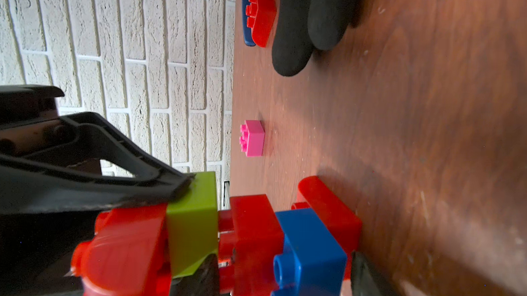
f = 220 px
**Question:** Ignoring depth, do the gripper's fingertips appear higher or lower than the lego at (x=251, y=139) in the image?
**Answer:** lower

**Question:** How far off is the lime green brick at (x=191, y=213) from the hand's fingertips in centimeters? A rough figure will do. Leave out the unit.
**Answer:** 5

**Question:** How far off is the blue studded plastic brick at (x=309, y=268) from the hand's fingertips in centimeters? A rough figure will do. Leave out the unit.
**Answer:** 2

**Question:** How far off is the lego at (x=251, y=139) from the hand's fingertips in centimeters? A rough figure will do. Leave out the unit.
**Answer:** 17

